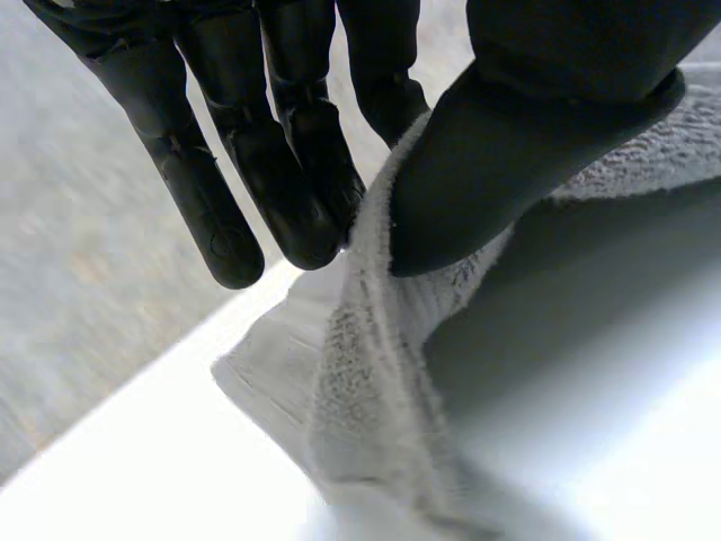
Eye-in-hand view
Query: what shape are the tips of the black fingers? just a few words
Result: rounded and blunt
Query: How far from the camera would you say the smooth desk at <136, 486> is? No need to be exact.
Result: Around 331 millimetres.
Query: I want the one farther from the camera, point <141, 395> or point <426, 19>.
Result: Point <426, 19>.
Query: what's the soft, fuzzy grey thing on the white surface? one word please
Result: cloth
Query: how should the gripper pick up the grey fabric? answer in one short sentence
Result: pinch a raised fold between the thumb and fingers, then lift it gently.
